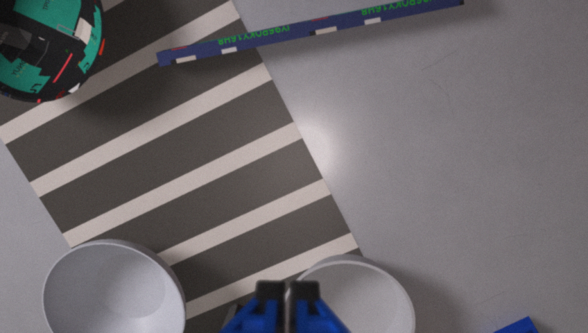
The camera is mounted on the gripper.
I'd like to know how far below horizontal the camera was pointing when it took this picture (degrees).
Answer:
around 72 degrees
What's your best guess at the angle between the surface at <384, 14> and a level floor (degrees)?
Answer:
around 0 degrees
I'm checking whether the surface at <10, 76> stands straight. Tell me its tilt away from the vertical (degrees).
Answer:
around 38 degrees
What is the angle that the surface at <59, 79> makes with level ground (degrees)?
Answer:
around 50 degrees
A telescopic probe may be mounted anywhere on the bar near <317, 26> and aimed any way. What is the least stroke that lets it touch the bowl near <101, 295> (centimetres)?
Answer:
around 12.9 centimeters
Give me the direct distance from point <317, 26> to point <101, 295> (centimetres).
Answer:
around 27.7 centimeters
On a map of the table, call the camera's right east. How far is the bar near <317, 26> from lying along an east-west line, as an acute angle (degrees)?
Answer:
around 12 degrees
